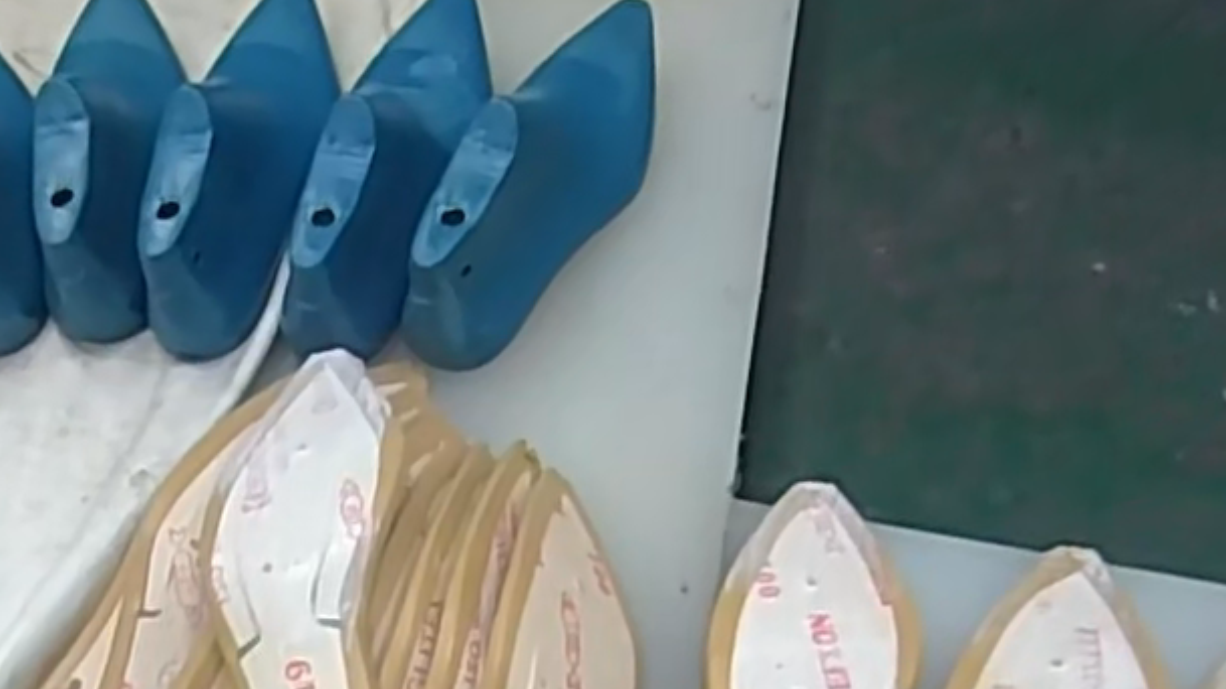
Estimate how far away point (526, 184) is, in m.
0.617
